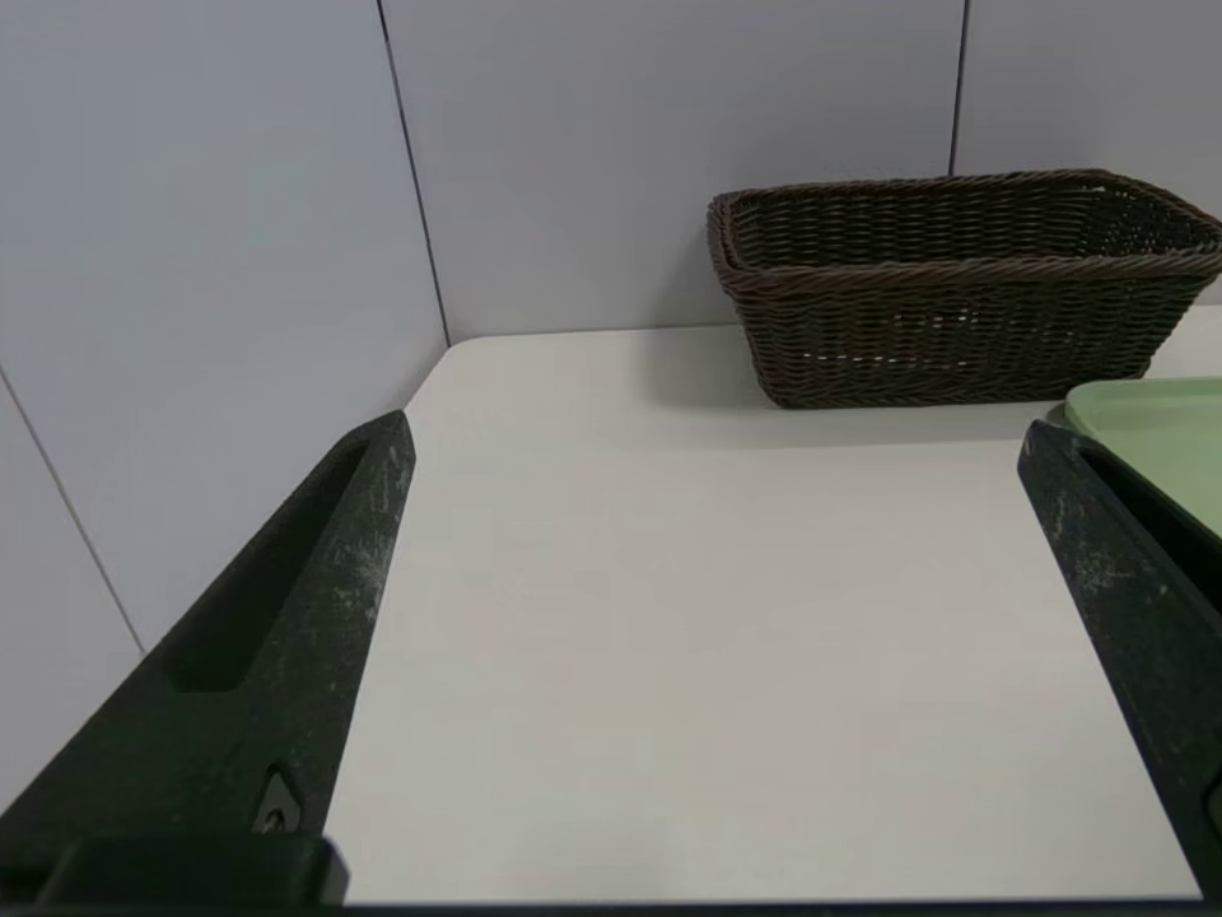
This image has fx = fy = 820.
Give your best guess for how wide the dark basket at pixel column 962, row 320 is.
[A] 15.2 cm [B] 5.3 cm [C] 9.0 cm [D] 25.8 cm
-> D
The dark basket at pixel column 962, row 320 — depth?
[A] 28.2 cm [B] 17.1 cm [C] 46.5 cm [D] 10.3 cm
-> C
